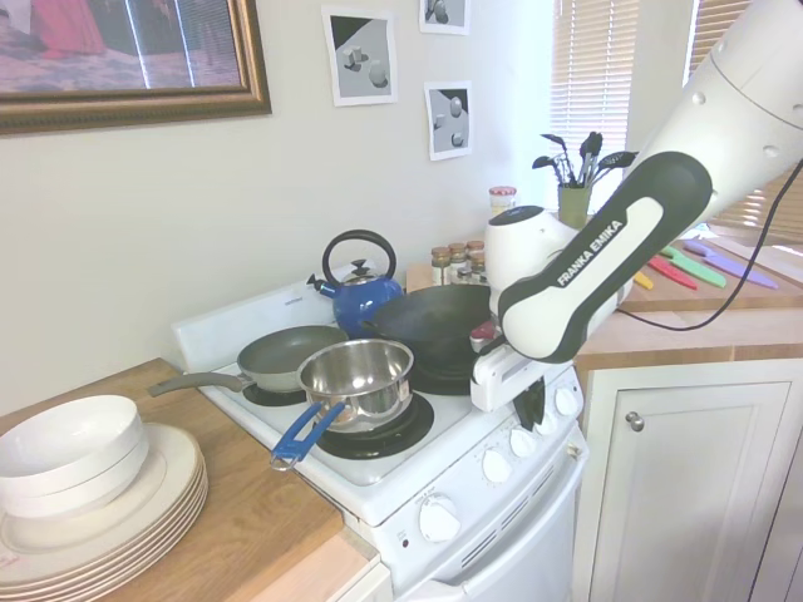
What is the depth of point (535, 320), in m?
0.497
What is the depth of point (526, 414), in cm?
74.6
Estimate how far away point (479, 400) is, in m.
0.667
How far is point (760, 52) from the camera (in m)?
0.338
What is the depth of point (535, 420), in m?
0.751
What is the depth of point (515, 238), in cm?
58.3
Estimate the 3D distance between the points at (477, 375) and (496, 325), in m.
0.073
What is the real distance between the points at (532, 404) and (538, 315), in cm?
28.4
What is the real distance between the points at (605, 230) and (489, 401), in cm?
30.7
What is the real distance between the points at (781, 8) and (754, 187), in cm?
12.6
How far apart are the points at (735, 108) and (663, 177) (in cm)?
6.5
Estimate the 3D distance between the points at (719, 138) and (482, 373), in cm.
37.5
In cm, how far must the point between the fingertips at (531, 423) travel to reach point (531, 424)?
1.5
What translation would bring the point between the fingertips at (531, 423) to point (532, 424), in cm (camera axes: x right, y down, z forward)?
-0.3, -0.3, -1.8
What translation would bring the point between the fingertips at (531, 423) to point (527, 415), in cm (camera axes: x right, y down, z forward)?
-1.2, -1.7, -2.2
